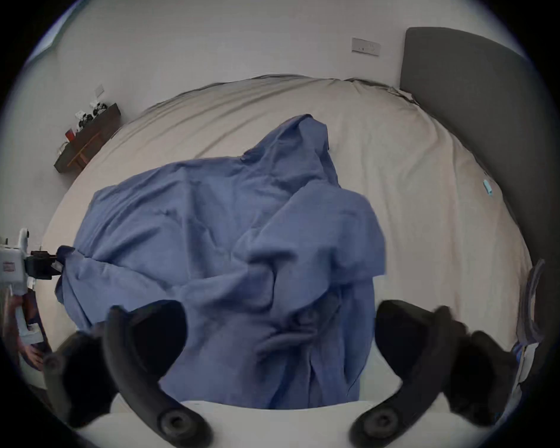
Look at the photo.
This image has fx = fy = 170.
Point column 262, row 168 has a depth from the camera of 223 mm.
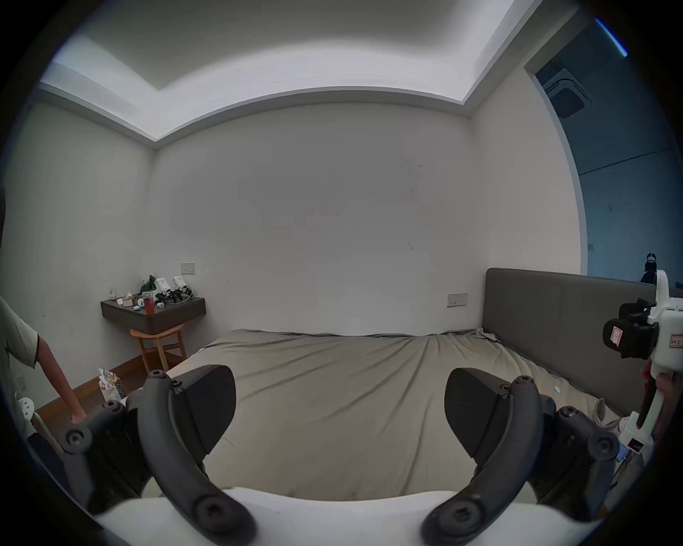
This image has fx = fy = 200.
Point column 477, row 336 has a depth from the camera of 1242 mm.
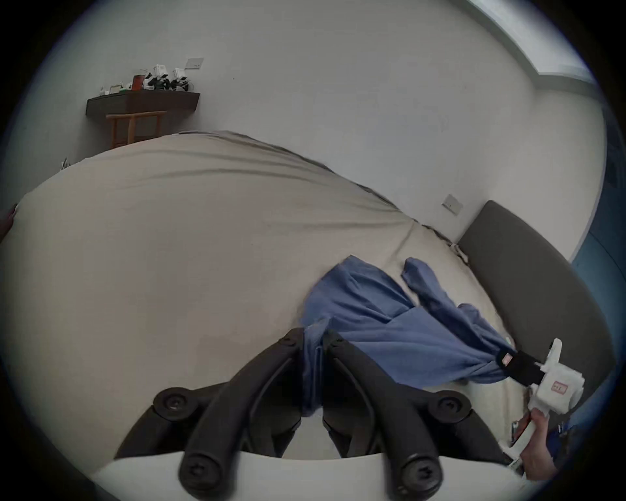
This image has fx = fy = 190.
Point column 278, row 142 has a depth from the camera of 1049 mm.
